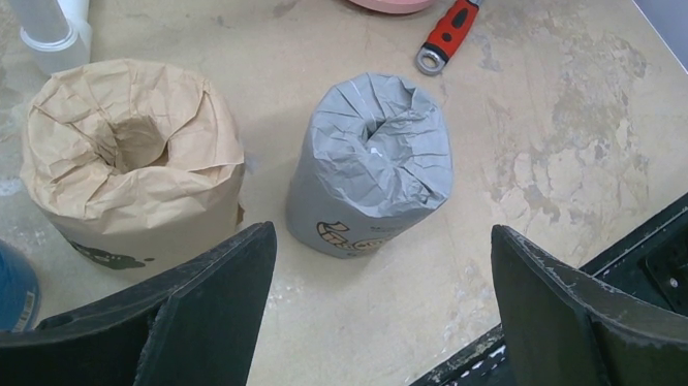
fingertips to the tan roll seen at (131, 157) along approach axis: 3.9 inches
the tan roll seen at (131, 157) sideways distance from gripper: left 6.3 inches
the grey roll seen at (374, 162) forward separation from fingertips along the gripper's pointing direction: 4.0 inches
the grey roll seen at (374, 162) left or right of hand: left
